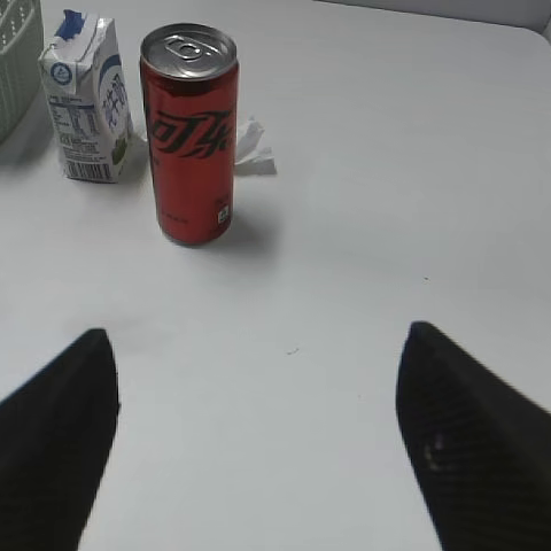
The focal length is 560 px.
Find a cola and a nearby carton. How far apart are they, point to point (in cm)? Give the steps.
Cola: at (189, 136), depth ≈ 32.9 cm
Nearby carton: at (87, 99), depth ≈ 37.7 cm
Difference across the image ≈ 8.2 cm
Depth difference = 37.7 - 32.9 = 4.8 cm
Total distance = sqrt(difference across the image^2 + depth difference^2) = sqrt(8.2^2 + 4.8^2) = 9.5 cm
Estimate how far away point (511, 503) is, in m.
0.076
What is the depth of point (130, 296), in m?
0.377
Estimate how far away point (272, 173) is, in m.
0.461
